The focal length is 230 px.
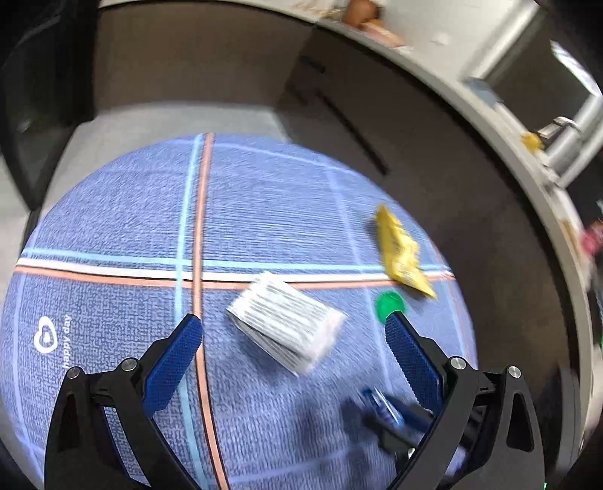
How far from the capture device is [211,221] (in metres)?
0.191

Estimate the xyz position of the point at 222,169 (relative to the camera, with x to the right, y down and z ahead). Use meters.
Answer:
(-0.077, -0.088, 0.224)

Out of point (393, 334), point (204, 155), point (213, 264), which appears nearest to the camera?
point (393, 334)

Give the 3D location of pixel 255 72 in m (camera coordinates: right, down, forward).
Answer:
(-0.252, -1.127, 1.102)

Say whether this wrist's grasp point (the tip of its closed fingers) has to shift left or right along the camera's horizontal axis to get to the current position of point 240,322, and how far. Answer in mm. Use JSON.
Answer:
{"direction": "left", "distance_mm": 37}

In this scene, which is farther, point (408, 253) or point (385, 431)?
point (408, 253)

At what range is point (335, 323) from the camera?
5.22 inches

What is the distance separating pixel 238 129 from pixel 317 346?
138.0 cm

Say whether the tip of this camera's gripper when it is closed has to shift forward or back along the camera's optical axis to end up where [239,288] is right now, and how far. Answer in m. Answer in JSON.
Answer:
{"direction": "forward", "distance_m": 0.043}

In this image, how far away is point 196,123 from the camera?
109.2 centimetres

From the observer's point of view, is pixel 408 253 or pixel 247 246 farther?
pixel 408 253

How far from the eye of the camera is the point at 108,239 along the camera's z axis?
0.466 ft

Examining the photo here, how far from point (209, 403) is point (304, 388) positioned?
0.233 feet

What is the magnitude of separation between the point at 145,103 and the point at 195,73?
367 millimetres

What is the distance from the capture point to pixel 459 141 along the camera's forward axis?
49.3cm

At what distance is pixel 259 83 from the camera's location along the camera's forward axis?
1.187 m

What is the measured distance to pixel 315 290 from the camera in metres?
0.200

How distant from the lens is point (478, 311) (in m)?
0.514

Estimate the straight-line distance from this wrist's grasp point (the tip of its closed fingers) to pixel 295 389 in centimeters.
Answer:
6.9

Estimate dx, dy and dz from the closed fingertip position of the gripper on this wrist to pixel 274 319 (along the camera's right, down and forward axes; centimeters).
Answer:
(-1.3, 0.7, 1.1)

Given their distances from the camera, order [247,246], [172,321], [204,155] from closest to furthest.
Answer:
1. [172,321]
2. [247,246]
3. [204,155]

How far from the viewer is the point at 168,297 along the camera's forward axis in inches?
5.77

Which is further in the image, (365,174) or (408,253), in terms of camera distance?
(365,174)

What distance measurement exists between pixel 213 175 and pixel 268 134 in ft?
4.094

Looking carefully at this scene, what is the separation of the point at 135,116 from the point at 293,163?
136.1 cm

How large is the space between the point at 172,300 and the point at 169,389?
0.289 feet

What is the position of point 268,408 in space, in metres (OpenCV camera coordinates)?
(-0.020, 0.109, 0.136)
